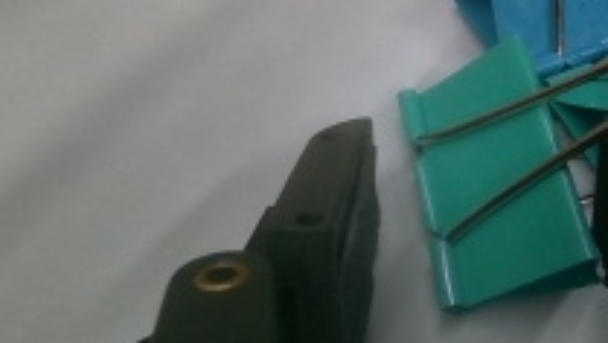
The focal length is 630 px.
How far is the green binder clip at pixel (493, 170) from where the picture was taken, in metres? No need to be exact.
0.10 metres
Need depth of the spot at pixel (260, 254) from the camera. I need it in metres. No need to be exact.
0.07 metres
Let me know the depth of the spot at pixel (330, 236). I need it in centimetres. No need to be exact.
7 centimetres
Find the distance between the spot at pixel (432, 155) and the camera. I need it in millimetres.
112 millimetres
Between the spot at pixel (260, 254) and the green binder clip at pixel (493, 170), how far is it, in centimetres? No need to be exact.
5 centimetres
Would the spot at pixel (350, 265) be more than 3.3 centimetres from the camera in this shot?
yes
